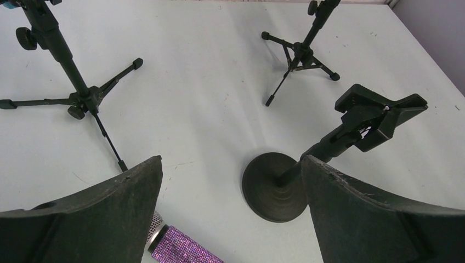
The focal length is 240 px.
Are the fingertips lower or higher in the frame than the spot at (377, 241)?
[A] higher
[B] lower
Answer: [A] higher
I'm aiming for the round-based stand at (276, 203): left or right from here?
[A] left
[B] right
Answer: [B] right
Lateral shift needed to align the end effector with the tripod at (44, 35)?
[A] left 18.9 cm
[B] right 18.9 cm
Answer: [A] left 18.9 cm
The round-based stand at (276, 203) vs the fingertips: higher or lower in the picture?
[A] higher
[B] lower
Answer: [B] lower
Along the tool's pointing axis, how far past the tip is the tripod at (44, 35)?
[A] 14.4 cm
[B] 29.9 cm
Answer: [A] 14.4 cm
